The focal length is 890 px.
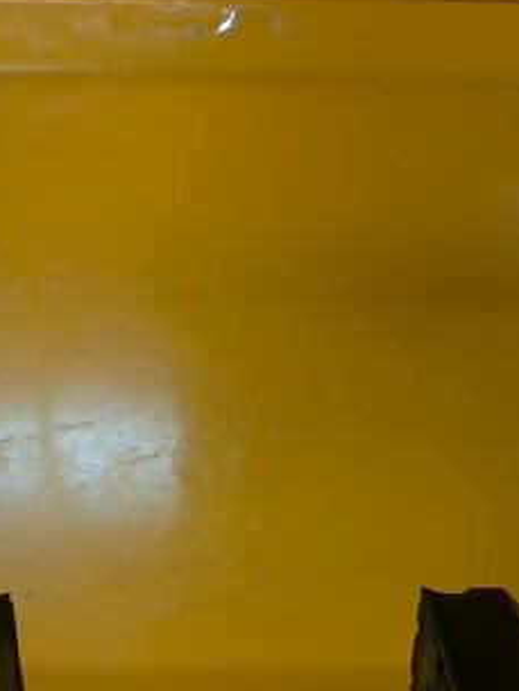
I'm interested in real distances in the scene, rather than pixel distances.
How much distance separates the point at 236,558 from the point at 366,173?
0.136m

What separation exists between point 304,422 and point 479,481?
60 mm

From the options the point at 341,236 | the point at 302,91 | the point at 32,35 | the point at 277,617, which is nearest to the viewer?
the point at 32,35

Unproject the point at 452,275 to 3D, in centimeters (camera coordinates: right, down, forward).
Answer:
(5.4, -2.0, 25.3)

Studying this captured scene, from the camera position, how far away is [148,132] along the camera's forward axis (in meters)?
0.226

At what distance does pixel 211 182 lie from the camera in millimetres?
234

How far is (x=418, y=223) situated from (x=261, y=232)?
43 millimetres

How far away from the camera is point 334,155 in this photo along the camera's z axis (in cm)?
23.3

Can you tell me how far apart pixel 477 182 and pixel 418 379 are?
0.063 metres

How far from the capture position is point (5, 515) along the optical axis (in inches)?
11.35

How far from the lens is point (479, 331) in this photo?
0.263 m

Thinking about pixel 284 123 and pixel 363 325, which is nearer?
pixel 284 123

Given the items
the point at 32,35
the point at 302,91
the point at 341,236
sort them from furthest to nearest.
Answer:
the point at 341,236
the point at 302,91
the point at 32,35

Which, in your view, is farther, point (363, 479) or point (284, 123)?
point (363, 479)

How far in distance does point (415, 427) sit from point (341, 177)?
3.35 inches

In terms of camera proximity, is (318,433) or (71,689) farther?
(71,689)

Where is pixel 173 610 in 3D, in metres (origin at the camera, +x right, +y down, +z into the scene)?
(-0.029, 0.087, 0.312)

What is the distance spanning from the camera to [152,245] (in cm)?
24.3

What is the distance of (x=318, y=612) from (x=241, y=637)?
28 mm

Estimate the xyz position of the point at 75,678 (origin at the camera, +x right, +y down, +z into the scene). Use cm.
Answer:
(-6.4, 11.4, 32.7)

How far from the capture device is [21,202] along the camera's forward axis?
234 mm

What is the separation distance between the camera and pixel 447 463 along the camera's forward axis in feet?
0.942

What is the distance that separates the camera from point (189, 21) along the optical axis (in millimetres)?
156
